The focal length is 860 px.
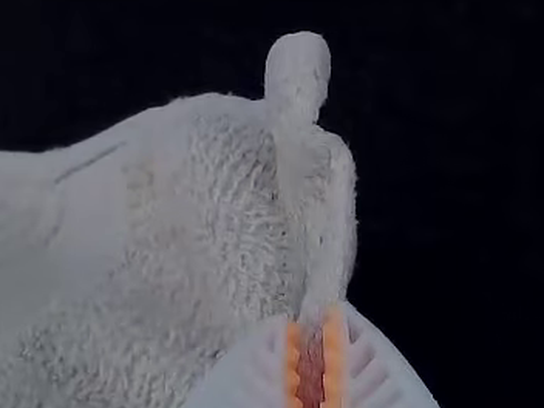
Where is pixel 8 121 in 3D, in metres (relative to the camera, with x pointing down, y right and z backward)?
(-0.023, -0.074, -0.229)

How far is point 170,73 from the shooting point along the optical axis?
217 millimetres

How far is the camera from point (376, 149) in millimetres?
191

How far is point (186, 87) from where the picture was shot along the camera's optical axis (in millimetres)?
214

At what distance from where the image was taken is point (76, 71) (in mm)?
228

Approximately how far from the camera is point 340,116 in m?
0.197

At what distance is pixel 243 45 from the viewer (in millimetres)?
213

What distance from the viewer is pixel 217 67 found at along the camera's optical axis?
21.3 cm

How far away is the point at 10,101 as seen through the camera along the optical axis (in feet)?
0.762

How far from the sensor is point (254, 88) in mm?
207

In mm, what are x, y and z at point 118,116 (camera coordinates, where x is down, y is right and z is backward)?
(-22, -40, -217)
